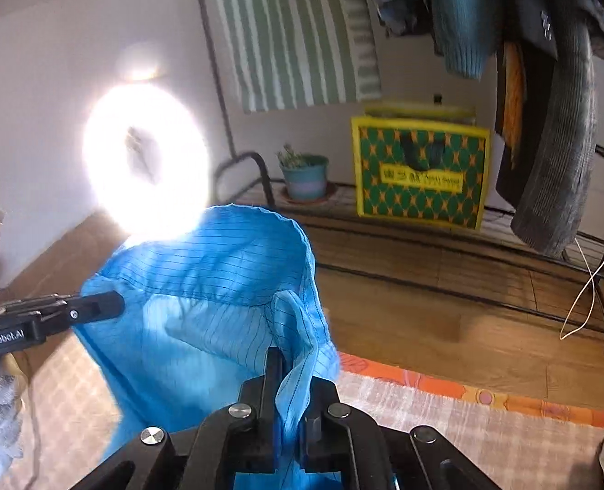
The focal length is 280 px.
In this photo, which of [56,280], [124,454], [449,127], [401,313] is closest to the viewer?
[124,454]

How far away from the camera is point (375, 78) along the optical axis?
24.56 inches

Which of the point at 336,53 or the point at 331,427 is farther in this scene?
the point at 336,53

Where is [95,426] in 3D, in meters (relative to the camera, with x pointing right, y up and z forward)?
(-0.276, -0.234, 0.243)

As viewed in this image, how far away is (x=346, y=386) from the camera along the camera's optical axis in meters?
0.273

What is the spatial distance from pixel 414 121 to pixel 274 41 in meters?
0.425

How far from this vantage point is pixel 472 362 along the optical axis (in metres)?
0.600

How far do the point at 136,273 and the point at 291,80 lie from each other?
717mm

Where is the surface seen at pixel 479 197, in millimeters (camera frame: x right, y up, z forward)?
(463, 138, 631)

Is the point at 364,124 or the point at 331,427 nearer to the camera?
the point at 331,427

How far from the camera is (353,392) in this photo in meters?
0.266

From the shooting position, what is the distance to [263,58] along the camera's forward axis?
67.1cm

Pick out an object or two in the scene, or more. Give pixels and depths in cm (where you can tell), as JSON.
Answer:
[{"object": "ring light", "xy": [147, 159]}, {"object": "pale checked cloth", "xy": [486, 443], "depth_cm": 18.7}]

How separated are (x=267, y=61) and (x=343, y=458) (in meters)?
0.849

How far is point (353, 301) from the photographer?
0.818 m

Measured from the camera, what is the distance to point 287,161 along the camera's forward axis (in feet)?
2.860

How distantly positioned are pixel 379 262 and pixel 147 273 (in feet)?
2.760

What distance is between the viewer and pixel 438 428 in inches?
8.45
